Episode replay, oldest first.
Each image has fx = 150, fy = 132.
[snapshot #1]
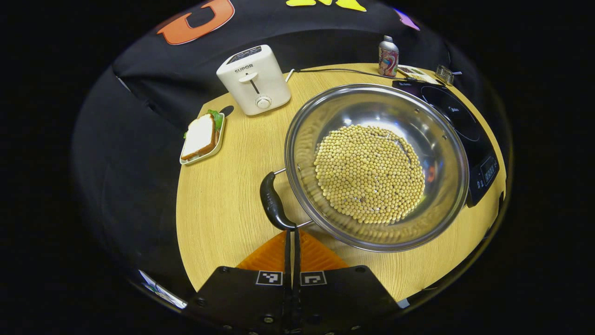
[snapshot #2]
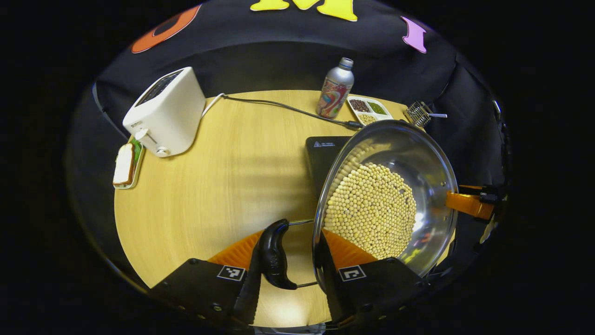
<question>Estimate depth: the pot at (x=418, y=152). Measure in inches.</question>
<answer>6.9in</answer>
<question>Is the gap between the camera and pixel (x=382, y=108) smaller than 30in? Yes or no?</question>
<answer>Yes</answer>
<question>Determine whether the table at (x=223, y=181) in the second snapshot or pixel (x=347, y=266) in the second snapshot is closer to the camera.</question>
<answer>Pixel (x=347, y=266) in the second snapshot</answer>
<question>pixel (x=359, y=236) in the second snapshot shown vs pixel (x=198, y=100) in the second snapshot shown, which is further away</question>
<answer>Pixel (x=198, y=100) in the second snapshot shown</answer>
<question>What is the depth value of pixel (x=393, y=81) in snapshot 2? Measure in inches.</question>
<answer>16.4in</answer>
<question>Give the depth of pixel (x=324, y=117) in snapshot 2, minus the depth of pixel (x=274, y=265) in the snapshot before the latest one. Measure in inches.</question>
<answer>10.5in</answer>
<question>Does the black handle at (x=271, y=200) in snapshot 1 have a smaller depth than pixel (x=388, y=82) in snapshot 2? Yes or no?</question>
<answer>Yes</answer>
